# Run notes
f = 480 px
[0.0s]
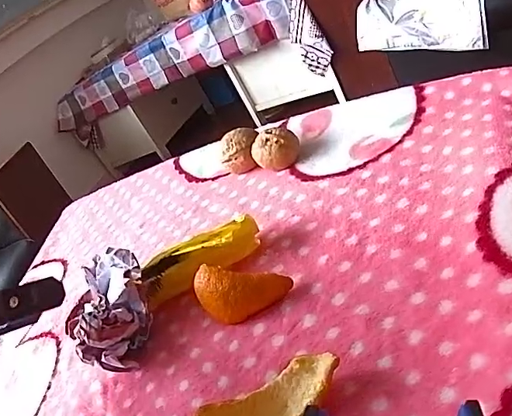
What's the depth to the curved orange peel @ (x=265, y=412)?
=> 18.8 centimetres
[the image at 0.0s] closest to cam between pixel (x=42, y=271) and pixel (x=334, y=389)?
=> pixel (x=334, y=389)
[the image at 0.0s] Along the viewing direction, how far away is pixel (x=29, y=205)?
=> 121.0 centimetres
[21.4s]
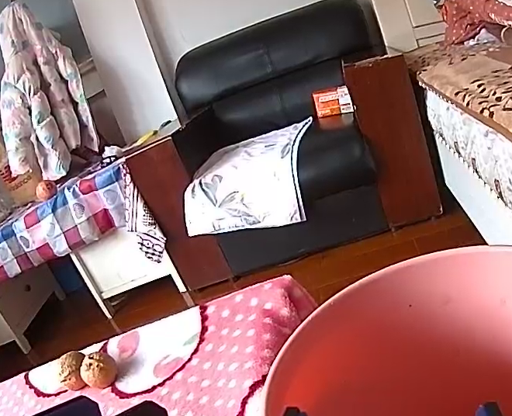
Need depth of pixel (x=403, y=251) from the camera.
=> 135.8 centimetres
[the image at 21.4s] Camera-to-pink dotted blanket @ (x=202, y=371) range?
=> 36.6 centimetres
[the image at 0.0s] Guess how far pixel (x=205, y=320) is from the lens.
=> 27.6 centimetres
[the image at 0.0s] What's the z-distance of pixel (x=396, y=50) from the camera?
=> 129.9 centimetres
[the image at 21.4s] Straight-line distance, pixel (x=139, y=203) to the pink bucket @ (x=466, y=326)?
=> 134.9 centimetres
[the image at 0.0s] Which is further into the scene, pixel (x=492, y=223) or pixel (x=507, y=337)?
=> pixel (x=492, y=223)
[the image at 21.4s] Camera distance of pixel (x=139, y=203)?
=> 155.1 centimetres
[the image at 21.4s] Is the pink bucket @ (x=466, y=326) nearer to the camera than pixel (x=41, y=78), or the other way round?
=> the pink bucket @ (x=466, y=326)
